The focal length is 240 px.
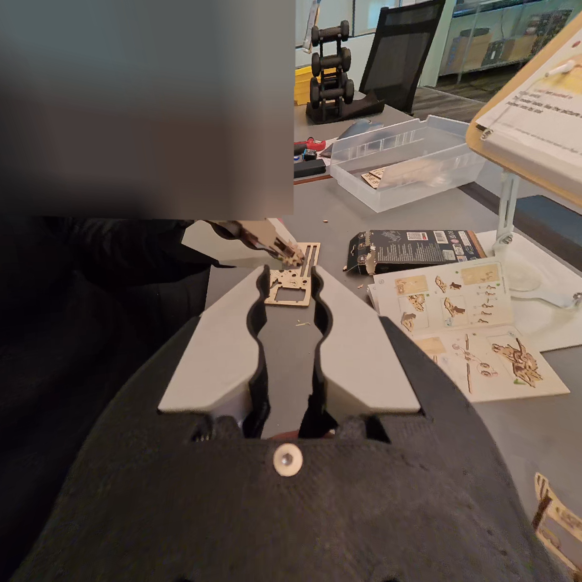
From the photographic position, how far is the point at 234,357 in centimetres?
7.6

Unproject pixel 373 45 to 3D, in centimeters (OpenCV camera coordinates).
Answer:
(49.0, -145.4, 144.4)

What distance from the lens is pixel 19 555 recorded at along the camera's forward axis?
168 millimetres

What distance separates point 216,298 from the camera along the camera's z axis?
1.377ft

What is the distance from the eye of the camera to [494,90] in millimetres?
3412

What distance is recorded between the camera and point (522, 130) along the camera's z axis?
0.28m

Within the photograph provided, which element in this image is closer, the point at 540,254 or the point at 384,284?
the point at 384,284

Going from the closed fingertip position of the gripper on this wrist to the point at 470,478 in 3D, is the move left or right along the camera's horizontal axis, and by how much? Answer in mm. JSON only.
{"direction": "right", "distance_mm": 37}

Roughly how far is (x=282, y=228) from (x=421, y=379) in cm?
14.5

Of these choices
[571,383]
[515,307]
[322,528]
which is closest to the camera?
[322,528]

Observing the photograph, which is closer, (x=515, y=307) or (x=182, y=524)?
(x=182, y=524)

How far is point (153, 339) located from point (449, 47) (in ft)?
19.46

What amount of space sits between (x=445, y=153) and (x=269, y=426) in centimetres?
57.4

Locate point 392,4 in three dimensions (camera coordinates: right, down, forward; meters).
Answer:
(1.559, -4.411, 3.754)

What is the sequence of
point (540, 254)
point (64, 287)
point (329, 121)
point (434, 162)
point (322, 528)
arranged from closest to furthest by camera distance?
point (322, 528)
point (64, 287)
point (540, 254)
point (434, 162)
point (329, 121)

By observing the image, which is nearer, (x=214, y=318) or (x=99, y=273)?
(x=214, y=318)

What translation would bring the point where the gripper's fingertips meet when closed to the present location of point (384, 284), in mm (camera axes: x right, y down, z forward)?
(125, 7, 175)

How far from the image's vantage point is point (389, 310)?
32.5cm

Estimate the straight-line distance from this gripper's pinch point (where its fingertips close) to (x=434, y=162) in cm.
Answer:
50.3

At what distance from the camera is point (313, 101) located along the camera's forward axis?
101.8 centimetres

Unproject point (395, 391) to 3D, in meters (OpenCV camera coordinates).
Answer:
(0.029, 0.028, 0.067)

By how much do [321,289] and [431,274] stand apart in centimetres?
27.7

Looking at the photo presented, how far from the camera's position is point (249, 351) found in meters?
0.08

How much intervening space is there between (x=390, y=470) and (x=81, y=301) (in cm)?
30.9

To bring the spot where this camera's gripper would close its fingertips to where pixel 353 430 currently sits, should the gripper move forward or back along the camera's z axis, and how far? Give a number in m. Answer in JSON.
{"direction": "back", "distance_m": 0.095}

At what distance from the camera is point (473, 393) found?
0.27 metres

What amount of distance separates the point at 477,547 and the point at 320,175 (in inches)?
30.40
